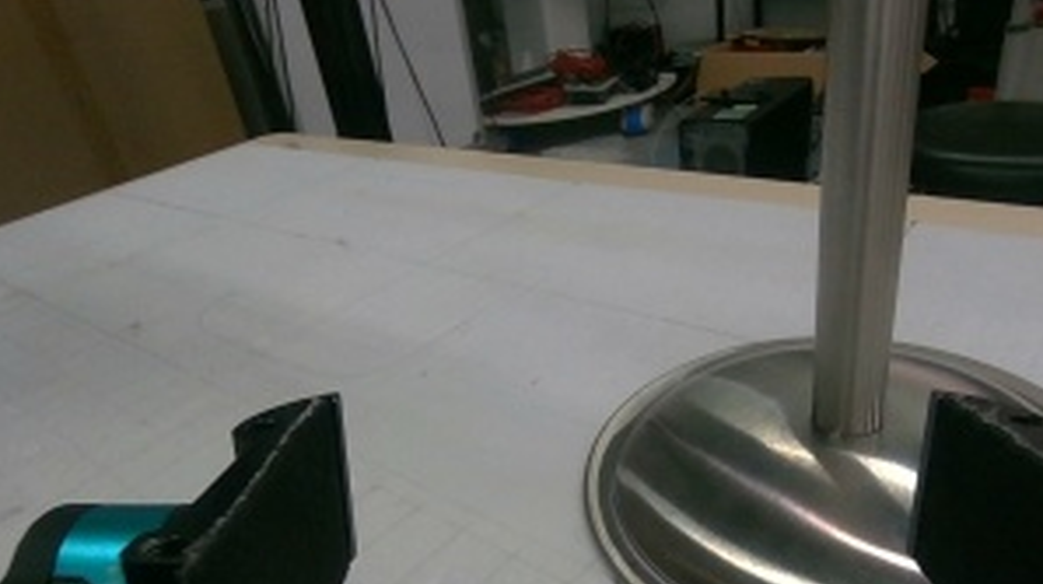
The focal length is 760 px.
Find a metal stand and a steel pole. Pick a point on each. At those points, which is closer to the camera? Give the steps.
Metal stand: at (757, 452), depth ≈ 22.0 cm
Steel pole: at (876, 40), depth ≈ 15.4 cm
Compare the depths: 15.4 < 22.0
Answer: steel pole
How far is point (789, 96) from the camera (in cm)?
173.9
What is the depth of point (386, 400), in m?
0.285
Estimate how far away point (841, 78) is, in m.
0.161
